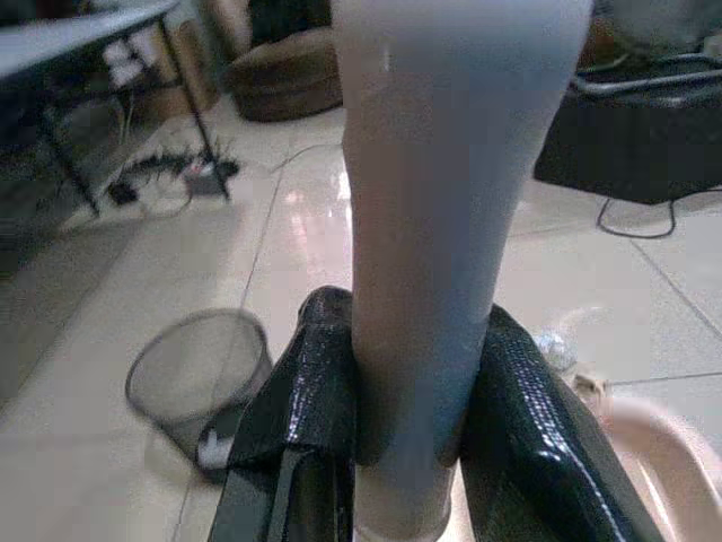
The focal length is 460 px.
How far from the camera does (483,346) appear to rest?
72 millimetres

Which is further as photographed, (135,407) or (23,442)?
(23,442)

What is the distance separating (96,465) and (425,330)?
1.048 metres

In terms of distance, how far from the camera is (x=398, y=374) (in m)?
0.065

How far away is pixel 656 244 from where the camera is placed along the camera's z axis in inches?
44.60

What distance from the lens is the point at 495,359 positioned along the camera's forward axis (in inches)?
2.72

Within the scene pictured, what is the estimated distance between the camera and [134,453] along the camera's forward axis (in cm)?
89.7

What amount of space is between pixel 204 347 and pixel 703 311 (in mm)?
999

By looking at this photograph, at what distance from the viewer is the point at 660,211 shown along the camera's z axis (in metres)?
1.237

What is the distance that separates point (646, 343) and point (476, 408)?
1002 millimetres

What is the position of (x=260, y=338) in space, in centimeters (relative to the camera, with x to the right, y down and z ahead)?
(-17.5, 11.1, 77.3)

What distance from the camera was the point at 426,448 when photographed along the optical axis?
7.4cm

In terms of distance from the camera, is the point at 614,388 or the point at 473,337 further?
the point at 614,388

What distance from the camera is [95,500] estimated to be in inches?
32.97

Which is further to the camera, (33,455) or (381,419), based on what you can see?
(33,455)

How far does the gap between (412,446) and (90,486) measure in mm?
1011

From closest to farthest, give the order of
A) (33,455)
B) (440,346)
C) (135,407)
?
(440,346) < (135,407) < (33,455)

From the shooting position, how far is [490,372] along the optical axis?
0.223 feet

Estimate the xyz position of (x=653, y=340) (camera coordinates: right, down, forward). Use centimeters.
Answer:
(57.2, 13.5, 90.8)

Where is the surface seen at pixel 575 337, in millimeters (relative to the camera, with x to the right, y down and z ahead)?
(433, 133, 943)

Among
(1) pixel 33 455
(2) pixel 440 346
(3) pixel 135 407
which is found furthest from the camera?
(1) pixel 33 455

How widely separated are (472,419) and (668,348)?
1.006m
